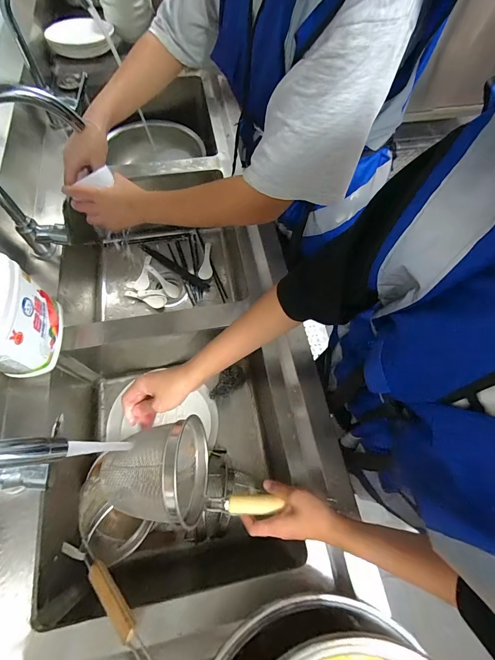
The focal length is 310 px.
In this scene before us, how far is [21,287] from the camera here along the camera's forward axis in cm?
46.7

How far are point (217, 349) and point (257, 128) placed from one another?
0.394 metres

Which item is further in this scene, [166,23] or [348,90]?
[166,23]

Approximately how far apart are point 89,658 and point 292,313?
0.525 meters

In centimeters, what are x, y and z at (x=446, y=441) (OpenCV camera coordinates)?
(16.1, 8.8, 27.3)

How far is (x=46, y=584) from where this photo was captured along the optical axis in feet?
1.963

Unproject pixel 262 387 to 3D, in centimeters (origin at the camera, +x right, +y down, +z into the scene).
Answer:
(3.7, 14.2, 83.8)

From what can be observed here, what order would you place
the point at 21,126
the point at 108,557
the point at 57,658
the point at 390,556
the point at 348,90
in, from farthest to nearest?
1. the point at 21,126
2. the point at 108,557
3. the point at 57,658
4. the point at 390,556
5. the point at 348,90

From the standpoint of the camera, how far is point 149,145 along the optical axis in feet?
3.238

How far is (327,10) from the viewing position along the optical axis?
0.280 m

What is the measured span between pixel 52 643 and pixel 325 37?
80.2 cm

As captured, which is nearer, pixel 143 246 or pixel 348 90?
pixel 348 90

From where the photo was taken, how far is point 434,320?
0.853 feet

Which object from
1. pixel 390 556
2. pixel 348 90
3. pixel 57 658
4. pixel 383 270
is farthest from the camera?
pixel 57 658

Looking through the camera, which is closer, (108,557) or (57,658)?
(57,658)

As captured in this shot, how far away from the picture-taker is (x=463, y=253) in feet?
0.712

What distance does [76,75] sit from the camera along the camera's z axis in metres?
0.849

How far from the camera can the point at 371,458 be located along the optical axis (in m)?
0.476

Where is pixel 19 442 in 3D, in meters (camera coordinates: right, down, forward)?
(-0.197, 0.094, 0.276)

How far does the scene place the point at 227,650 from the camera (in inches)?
16.34

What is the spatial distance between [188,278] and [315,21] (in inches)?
27.82

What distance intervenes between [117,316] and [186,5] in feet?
2.316

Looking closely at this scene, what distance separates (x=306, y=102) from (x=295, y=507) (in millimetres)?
512
